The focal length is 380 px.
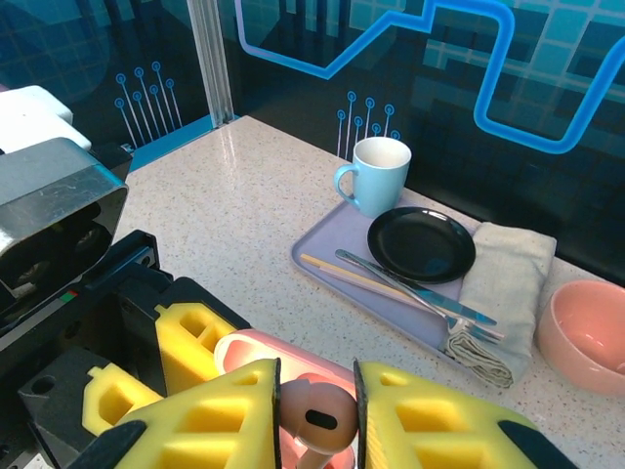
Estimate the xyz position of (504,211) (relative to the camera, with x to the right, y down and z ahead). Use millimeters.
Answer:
(289, -41, 577)

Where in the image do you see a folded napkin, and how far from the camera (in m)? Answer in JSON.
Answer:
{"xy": [503, 283], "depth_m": 0.483}

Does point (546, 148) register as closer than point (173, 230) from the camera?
Yes

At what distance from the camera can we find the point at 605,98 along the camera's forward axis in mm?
424

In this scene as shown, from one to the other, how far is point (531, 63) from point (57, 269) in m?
0.524

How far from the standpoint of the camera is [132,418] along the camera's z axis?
0.064 metres

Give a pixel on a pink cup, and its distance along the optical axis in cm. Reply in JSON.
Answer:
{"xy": [586, 332], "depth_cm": 43.6}

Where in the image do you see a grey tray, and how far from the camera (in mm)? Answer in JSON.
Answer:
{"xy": [332, 244], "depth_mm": 562}

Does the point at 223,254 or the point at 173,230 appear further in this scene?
the point at 173,230

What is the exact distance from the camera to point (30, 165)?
9.6cm

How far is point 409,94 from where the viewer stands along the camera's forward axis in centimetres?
57.5

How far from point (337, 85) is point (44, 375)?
2.048 ft

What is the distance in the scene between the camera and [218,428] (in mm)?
72

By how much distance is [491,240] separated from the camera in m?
0.537

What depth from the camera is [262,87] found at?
773 millimetres

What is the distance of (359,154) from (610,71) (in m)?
0.304

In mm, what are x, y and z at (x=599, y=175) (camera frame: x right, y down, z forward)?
(354, -78, 469)

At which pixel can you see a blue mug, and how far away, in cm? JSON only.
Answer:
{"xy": [376, 174], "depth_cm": 53.0}

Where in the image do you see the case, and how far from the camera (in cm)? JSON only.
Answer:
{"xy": [239, 347], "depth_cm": 13.8}

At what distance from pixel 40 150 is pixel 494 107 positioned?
1.754ft

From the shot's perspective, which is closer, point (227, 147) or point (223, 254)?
point (223, 254)

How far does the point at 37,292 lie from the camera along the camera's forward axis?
12.4 cm
